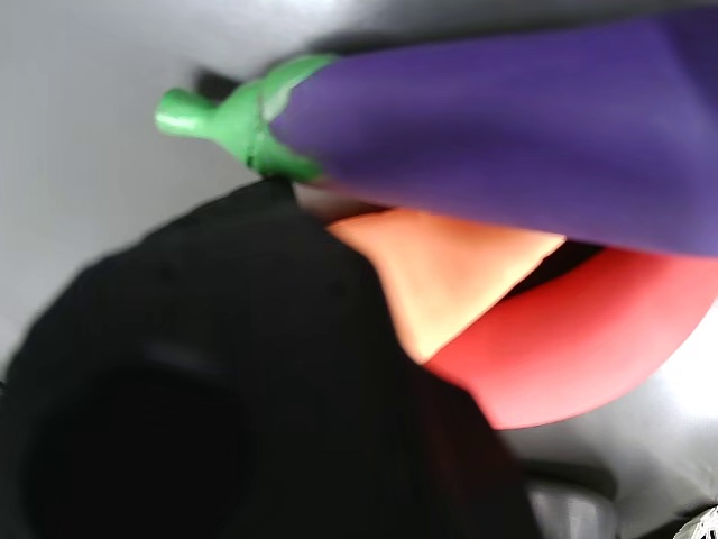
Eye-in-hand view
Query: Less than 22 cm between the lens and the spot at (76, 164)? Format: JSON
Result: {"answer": true}
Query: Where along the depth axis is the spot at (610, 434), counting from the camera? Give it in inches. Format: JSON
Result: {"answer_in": 7.2}
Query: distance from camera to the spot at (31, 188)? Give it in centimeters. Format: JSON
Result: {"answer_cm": 14.9}
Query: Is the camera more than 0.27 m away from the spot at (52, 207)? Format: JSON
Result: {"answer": false}
